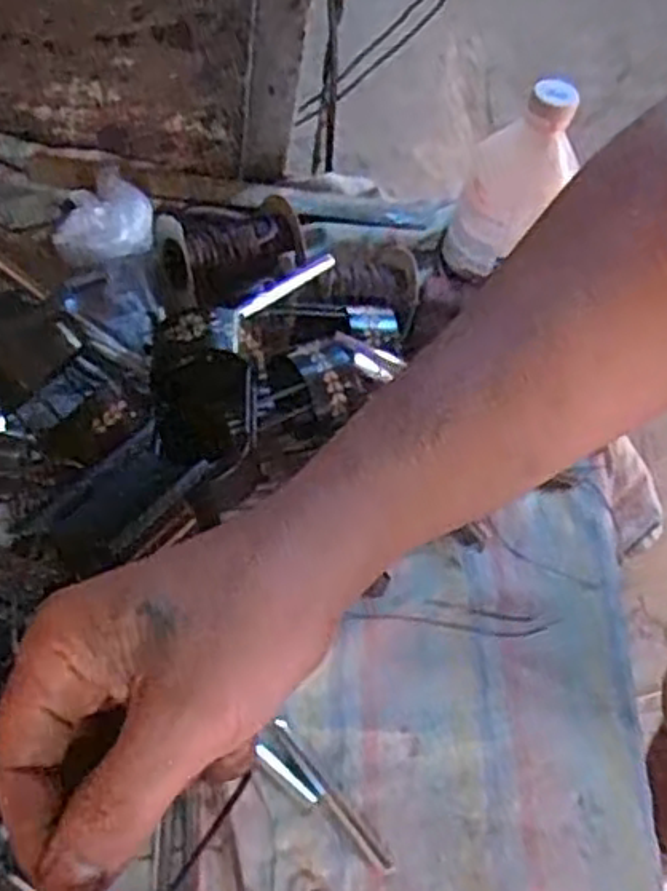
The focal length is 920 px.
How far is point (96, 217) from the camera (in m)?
0.618
